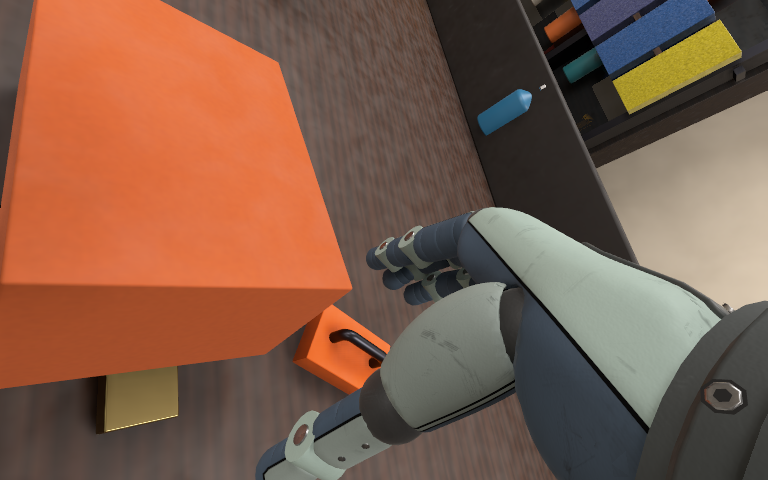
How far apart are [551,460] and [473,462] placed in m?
0.751

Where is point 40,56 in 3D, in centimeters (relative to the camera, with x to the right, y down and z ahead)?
(-22.7, -12.1, 24.3)

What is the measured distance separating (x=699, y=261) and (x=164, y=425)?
2.795 metres

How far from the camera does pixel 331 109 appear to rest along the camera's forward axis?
0.786 meters

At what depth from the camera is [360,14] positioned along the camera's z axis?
3.502 feet

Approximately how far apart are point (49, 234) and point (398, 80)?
1.035 meters

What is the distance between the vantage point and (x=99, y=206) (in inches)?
8.51

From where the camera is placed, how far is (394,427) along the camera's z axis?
87mm

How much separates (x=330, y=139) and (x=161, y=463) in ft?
1.908

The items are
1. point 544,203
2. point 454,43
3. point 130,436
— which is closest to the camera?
point 130,436

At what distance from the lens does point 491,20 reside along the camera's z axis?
136.3 cm

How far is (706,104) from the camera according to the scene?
1.740 m

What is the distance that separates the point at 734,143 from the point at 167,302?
9.767 ft

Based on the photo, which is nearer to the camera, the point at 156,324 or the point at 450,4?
the point at 156,324

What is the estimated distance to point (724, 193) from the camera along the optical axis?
2161 mm

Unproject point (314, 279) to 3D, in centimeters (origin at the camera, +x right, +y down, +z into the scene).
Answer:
(-5.7, 3.2, 30.2)

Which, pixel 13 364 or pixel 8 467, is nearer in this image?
pixel 13 364

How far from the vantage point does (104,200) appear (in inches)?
8.66

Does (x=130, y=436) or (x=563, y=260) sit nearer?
(x=563, y=260)

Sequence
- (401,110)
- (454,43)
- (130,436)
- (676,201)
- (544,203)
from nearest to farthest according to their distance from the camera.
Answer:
(130,436)
(401,110)
(544,203)
(454,43)
(676,201)

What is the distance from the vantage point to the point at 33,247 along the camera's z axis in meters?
0.183

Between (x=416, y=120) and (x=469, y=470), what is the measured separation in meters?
0.872

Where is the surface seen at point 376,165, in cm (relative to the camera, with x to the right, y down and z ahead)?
(-1.7, -16.8, 83.2)
